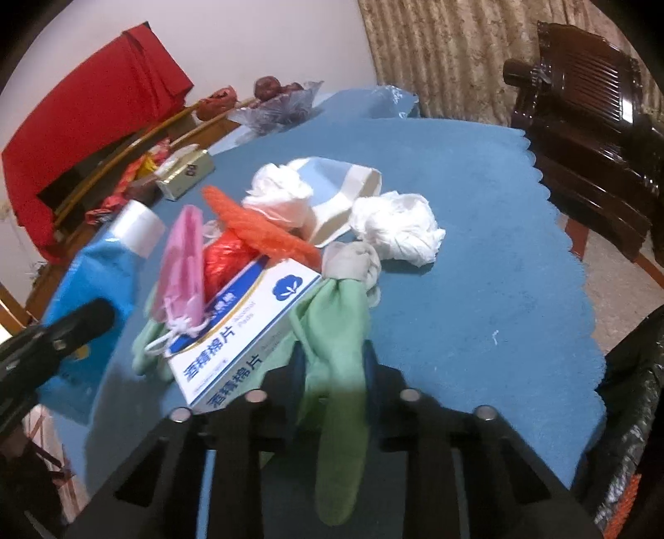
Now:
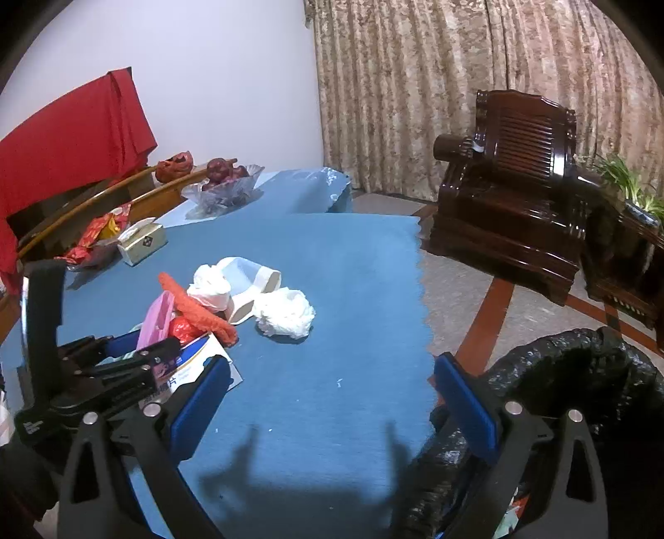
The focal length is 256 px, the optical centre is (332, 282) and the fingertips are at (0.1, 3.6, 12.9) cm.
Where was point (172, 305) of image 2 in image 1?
[215, 222]
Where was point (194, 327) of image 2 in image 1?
[254, 250]
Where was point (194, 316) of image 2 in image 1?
[254, 232]
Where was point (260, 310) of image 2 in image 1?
[365, 221]
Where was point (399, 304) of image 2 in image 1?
[538, 224]
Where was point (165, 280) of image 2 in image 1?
[212, 193]
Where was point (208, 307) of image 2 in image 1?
[277, 221]
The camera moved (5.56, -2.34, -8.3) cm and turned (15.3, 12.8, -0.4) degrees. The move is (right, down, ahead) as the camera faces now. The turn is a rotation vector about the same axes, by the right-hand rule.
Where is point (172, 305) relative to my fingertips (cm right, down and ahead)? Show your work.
Same point in image 1: (215, 222)
Lens distortion: too large to triangulate
Estimated depth ≈ 23.1 cm
Right of the camera ≈ -16.8 cm
Down from the camera ≈ 2.4 cm
From the fingertips = (right, down, depth) - fingertips = (-16.8, 2.4, 23.1) - (0.1, 3.6, 12.9) = (-16.9, -1.2, 10.2) cm
Between the fingers? no
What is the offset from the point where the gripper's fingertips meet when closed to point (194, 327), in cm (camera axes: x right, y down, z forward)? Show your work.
Same point in image 1: (254, 250)
Lens distortion: too large to triangulate
Estimated depth ≈ 22.6 cm
Right of the camera ≈ -13.7 cm
Down from the camera ≈ 4.5 cm
From the fingertips = (right, down, depth) - fingertips = (-13.7, 4.5, 22.6) - (0.1, 3.6, 12.9) = (-13.8, 0.9, 9.7) cm
Between the fingers? no
